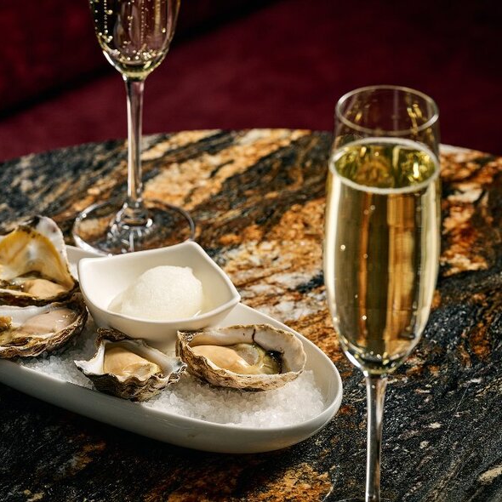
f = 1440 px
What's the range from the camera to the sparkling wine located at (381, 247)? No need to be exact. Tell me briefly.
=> Somewhere near 72 cm.
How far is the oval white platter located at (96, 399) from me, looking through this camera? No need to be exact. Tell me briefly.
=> Somewhere near 84 cm.
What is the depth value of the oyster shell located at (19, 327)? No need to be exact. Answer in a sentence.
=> The depth is 89 cm.
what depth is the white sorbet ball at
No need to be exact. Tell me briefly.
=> 88 cm from the camera.
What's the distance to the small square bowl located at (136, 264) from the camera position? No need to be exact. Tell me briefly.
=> Maybe 93 cm.
